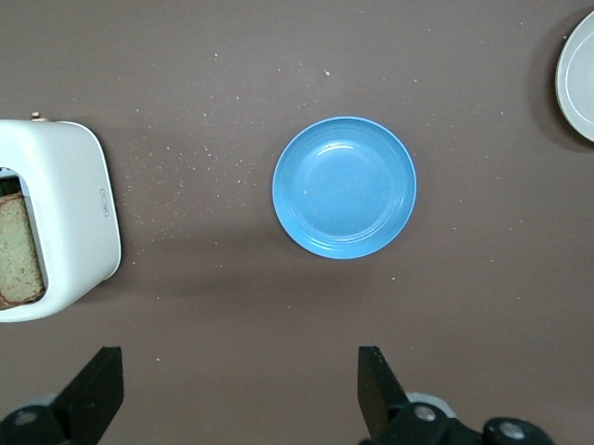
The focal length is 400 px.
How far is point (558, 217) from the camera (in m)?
0.58
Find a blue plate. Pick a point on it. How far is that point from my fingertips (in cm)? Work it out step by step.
Where the fingertips would meet: at (241, 354), depth ≈ 16.4 cm
Blue plate: at (344, 181), depth ≈ 56.6 cm
Forward = object depth − fingertip depth = 56.6 − 16.4 = 40.2 cm
Right of the fingertips ≈ 12.0 cm
Down from the fingertips ≈ -9.4 cm
Total distance = √(forward² + right² + down²) = √(40.2² + 12.0² + (-9.4)²) = 43.0 cm
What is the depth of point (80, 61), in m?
0.55
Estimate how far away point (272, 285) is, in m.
0.60
